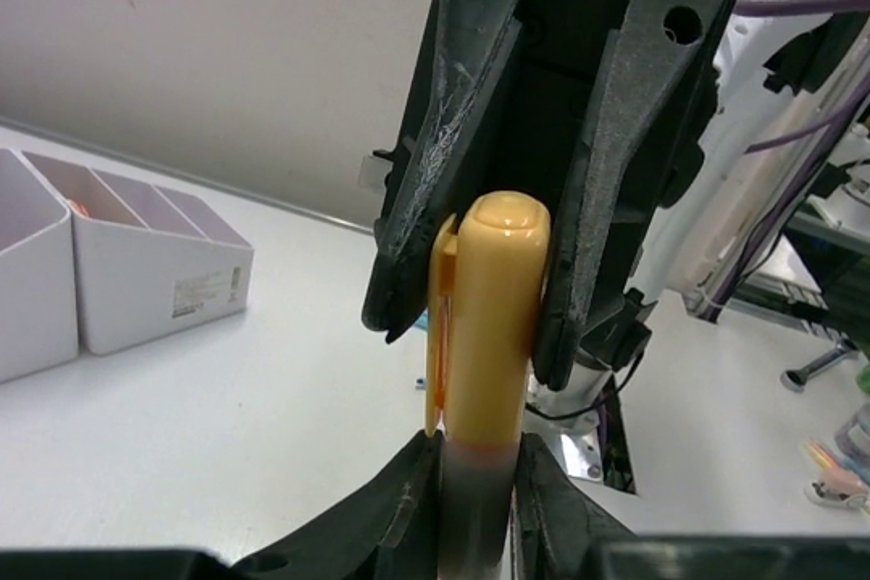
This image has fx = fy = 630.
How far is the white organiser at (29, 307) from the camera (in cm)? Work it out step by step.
Actual span ~ 14.9 cm
Edges: (29, 165), (29, 372)
Apparent span = 372 - 165 = 207 px
Depth = focal length * actual span / apparent span = 630 * 14.9 / 207 = 45.3 cm
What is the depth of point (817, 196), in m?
1.428
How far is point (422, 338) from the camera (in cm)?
66.5
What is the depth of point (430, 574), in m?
0.101
